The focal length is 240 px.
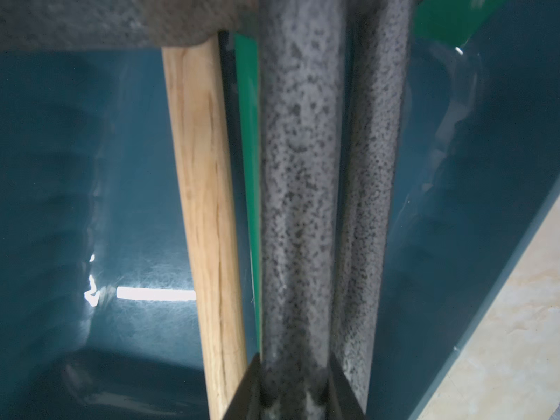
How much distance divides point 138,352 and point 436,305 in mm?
223

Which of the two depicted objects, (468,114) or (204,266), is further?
(468,114)

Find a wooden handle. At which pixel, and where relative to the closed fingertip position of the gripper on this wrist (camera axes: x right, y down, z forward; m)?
(203, 217), offset (-0.043, -0.051, 0.022)

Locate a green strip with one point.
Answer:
(250, 163)

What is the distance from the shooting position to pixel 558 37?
0.11 metres

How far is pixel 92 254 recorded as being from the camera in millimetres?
165

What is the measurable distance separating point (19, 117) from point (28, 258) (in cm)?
6.7

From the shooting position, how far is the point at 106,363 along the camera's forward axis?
0.608ft

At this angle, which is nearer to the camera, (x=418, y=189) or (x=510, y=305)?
(x=418, y=189)

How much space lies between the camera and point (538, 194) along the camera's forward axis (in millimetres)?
112

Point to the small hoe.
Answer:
(298, 181)

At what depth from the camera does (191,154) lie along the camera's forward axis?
111 mm

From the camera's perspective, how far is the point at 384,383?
16.4 centimetres

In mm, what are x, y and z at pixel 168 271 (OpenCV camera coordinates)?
(-79, 41, 172)

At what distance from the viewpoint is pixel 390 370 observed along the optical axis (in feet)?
0.54

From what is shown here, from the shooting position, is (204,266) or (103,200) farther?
(103,200)

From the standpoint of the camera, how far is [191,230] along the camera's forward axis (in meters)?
0.12

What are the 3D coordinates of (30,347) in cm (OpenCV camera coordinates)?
(-14.6, 7.5, 14.5)

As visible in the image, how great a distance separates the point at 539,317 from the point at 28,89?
43.2 cm

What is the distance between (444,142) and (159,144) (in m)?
0.20
